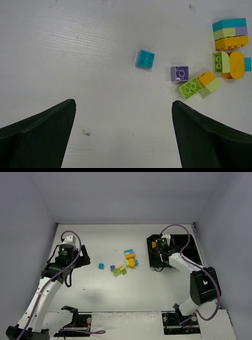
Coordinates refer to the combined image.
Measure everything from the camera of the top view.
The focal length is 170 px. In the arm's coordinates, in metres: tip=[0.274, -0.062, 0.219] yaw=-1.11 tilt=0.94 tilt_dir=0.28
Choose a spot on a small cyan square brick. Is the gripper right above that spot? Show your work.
Small cyan square brick: pixel (145, 59)
Where the gripper would land: (102, 96)
Error right in the image ≈ 0.084 m
Error up in the image ≈ 0.073 m
Image right, in the arm's axes = (cos(yaw), sin(yaw)) = (cos(-1.11), sin(-1.11)) = (0.445, -0.896)
Image up, in the arm's axes = (-sin(yaw), cos(yaw)) = (0.896, 0.445)
Move = error right * image right + error up * image up = 0.084 * (0.445, -0.896) + 0.073 * (0.896, 0.445) = (0.103, -0.043) m
Target = tip + move = (0.274, -0.062) + (0.103, -0.043) = (0.377, -0.105) m
Distance to move = sqrt(0.103^2 + (-0.043)^2) = 0.112 m
Lined up (within 0.02 m)? 0.112 >= 0.02, so no
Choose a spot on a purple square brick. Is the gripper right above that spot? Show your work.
Purple square brick: pixel (179, 73)
Where the gripper would land: (102, 96)
Error right in the image ≈ 0.162 m
Error up in the image ≈ 0.048 m
Image right, in the arm's axes = (cos(yaw), sin(yaw)) = (cos(-1.11), sin(-1.11)) = (0.445, -0.896)
Image up, in the arm's axes = (-sin(yaw), cos(yaw)) = (0.896, 0.445)
Move = error right * image right + error up * image up = 0.162 * (0.445, -0.896) + 0.048 * (0.896, 0.445) = (0.115, -0.124) m
Target = tip + move = (0.274, -0.062) + (0.115, -0.124) = (0.389, -0.186) m
Distance to move = sqrt(0.115^2 + (-0.124)^2) = 0.169 m
Lined up (within 0.02 m)? 0.169 >= 0.02, so no
